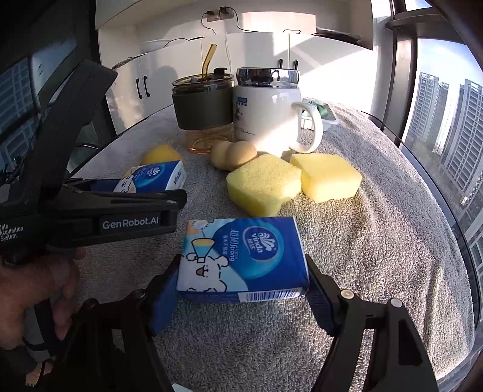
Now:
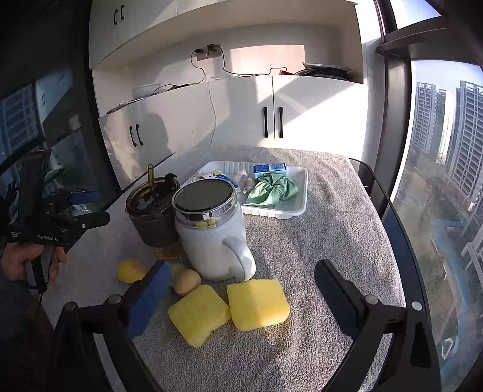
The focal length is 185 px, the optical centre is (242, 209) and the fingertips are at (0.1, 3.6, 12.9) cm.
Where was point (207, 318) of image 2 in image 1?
[282, 179]
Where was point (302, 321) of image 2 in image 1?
[369, 199]
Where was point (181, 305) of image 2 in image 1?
[246, 169]
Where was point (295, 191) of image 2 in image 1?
[325, 112]
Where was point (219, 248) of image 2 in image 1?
[287, 111]
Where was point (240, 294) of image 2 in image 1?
[310, 160]
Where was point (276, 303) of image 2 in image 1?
[348, 170]
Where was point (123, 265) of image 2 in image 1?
[156, 149]
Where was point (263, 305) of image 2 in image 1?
[336, 169]
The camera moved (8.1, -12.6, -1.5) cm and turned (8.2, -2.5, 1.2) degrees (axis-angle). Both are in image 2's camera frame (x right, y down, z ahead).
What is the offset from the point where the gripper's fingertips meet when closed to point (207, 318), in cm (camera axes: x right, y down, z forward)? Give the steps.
Same point in image 1: (282, 179)
Lens distortion: too large to triangulate
Depth: about 17.9 cm
Right of the camera: about -3.9 cm
Down from the camera: about 12.2 cm
From the fingertips = (right, down, depth) - fingertips = (-3.9, 12.2, 17.9) - (0.1, 3.6, 12.9) = (-4.0, 8.6, 5.0) cm
If I closed now, would that point be between the fingertips? no
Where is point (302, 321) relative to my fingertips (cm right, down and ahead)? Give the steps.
Same point in image 1: (369, 199)
Lens distortion: too large to triangulate
Depth: about 18.5 cm
Right of the camera: about 7.3 cm
Down from the camera: about 13.6 cm
From the fingertips = (right, down, depth) - fingertips = (7.3, 13.6, 18.5) - (0.1, 3.6, 12.9) = (7.2, 10.0, 5.6) cm
If I closed now, would that point be between the fingertips? no
